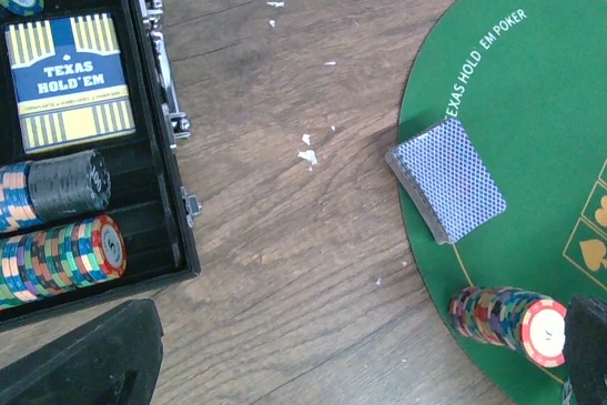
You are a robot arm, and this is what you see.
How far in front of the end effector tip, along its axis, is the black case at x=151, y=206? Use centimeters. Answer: 18.0 cm.
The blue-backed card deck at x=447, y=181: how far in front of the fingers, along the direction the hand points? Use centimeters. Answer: 23.6 cm.
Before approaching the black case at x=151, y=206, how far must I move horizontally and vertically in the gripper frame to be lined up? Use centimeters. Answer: Left 14.1 cm, then down 7.6 cm.
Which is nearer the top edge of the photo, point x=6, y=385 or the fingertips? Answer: The fingertips.
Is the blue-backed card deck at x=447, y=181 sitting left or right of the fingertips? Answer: Right.
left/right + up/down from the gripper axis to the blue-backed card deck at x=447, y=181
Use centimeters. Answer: Right 6.9 cm, then down 8.5 cm.
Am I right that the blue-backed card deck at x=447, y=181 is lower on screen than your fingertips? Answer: No.
